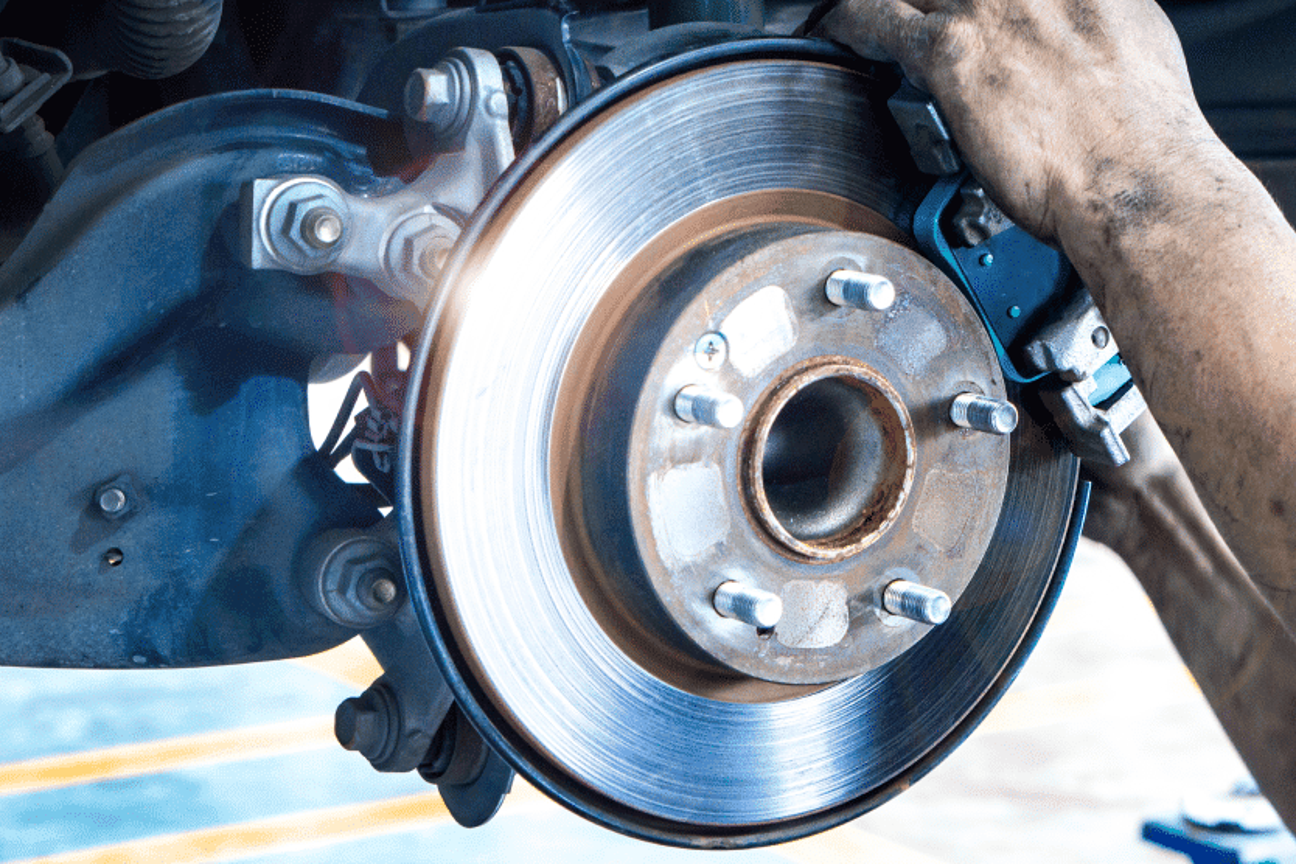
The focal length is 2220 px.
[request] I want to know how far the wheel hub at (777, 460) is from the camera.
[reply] From where the picture was taken, the wheel hub at (777, 460) is about 81.6 cm away.
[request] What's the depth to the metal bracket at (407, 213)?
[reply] The metal bracket at (407, 213) sits 80.5 cm from the camera.
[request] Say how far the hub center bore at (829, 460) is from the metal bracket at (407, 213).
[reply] Straight-line distance, the hub center bore at (829, 460) to the metal bracket at (407, 213): 17.7 cm.
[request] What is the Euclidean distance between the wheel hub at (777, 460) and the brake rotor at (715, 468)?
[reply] The distance from the wheel hub at (777, 460) to the brake rotor at (715, 468) is 7.6 cm.
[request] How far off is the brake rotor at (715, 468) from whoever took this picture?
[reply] Looking through the camera, the brake rotor at (715, 468) is about 74.3 cm away.
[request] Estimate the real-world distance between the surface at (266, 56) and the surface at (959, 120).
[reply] In the real scene, the surface at (266, 56) and the surface at (959, 120) are separated by 39.4 cm, point to point.
